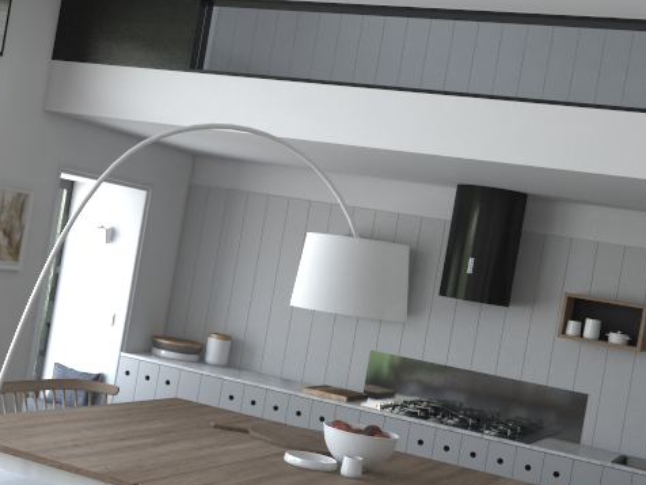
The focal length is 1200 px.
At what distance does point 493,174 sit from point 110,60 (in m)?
2.13

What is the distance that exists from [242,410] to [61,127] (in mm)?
2107

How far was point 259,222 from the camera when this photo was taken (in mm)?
8159

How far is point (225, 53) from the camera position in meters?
6.30

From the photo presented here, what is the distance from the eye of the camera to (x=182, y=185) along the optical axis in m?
8.29

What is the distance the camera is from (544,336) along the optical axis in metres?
7.46

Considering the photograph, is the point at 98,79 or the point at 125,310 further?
the point at 125,310

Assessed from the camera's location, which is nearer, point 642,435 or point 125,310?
point 642,435

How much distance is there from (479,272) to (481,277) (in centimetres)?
3

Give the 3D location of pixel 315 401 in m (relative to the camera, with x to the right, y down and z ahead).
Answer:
(-0.05, 0.96, 7.33)

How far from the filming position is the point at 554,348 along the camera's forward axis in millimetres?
7432

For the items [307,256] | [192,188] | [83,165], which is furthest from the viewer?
[192,188]

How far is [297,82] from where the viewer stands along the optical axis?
6.06 metres

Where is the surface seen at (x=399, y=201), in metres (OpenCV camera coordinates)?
(0.48, -0.26, 7.84)

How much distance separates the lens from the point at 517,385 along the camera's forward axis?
24.6 ft

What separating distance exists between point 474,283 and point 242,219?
179cm

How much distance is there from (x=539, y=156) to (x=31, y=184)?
2.78 m

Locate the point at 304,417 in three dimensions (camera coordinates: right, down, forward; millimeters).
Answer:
(-115, 1062, 7345)

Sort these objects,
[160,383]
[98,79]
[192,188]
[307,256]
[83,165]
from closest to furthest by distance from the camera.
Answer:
[307,256]
[98,79]
[83,165]
[160,383]
[192,188]

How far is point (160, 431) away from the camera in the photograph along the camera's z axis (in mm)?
5051

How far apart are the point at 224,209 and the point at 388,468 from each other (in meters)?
3.41

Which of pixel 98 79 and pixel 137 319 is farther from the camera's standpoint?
pixel 137 319

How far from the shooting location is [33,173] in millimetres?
6607
